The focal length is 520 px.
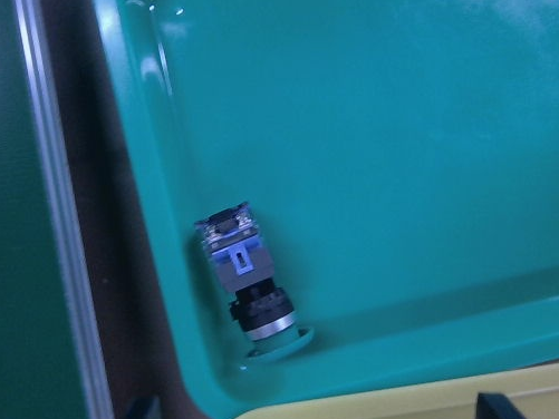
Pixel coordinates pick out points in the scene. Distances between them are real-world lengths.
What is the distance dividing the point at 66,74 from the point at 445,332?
0.815 ft

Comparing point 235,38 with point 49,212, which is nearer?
point 49,212

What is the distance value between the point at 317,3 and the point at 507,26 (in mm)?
108

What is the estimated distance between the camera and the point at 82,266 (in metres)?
0.223

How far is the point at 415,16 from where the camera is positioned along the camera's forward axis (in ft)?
0.943

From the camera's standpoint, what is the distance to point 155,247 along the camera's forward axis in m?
0.256

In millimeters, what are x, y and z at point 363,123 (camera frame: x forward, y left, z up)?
(287, -47, 48)

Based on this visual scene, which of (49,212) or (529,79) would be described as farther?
(529,79)

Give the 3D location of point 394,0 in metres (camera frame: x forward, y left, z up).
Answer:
(0.286, -0.064, 0.116)

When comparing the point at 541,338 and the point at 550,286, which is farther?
the point at 550,286

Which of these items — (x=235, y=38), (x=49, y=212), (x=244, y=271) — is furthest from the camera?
(x=235, y=38)

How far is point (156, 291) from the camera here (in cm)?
28.6

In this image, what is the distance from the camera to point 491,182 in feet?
0.960

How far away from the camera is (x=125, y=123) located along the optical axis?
0.252 m

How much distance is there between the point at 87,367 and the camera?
0.706ft

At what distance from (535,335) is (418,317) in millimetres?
60

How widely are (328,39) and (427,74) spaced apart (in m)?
0.059

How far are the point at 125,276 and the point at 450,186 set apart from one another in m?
0.188

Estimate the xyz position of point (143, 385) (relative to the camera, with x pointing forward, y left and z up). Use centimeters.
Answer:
(28.5, 7.6, -9.8)

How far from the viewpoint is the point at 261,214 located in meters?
0.286

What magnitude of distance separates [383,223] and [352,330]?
6.3cm

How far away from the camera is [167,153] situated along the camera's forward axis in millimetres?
266

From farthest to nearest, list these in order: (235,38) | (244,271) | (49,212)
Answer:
1. (235,38)
2. (244,271)
3. (49,212)
